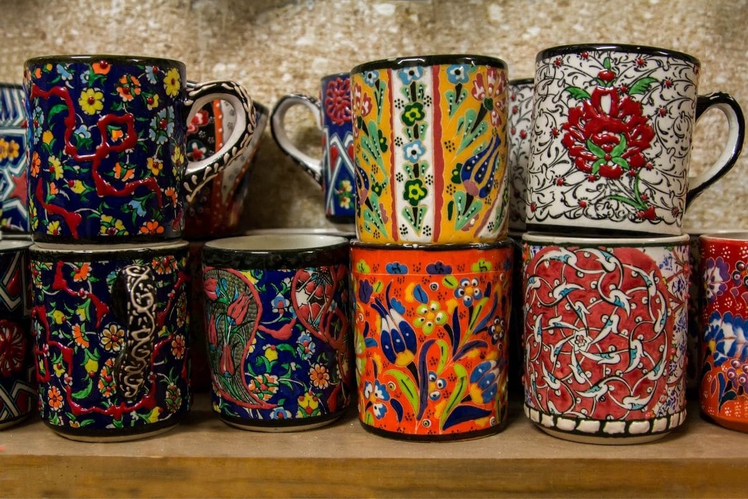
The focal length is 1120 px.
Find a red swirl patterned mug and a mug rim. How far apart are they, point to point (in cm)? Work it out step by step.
Red swirl patterned mug: at (606, 336), depth: about 55.1 cm
Mug rim: at (603, 241), depth: about 54.8 cm
Offset across the image: about 4.7 cm
Depth offset = 55.1 - 54.8 = 0.3 cm
Total distance = sqrt(offset across the image^2 + depth offset^2) = sqrt(4.7^2 + 0.3^2) = 4.7 cm
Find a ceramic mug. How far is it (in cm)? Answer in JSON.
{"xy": [118, 145], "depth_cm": 55.2}
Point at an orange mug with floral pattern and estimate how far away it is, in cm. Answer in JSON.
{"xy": [431, 338], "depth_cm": 56.3}
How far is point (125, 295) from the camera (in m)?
0.560
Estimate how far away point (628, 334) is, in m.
0.550
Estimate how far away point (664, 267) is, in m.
0.552
